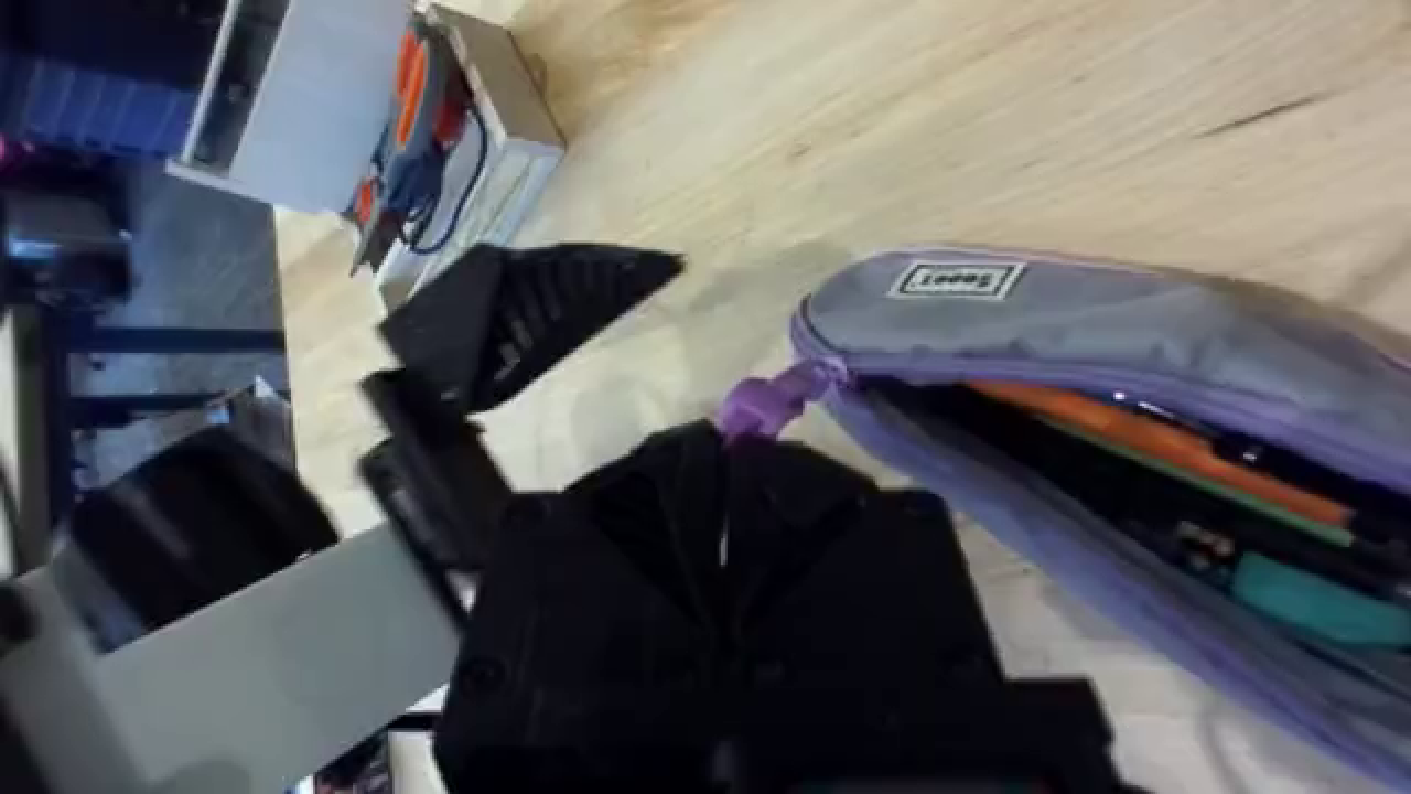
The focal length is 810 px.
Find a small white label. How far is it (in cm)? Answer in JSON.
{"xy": [933, 279], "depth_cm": 25.1}
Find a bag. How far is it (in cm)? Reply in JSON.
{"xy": [1041, 307], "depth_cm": 22.2}
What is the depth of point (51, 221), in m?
4.75
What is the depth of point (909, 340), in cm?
23.1
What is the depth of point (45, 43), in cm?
267.8
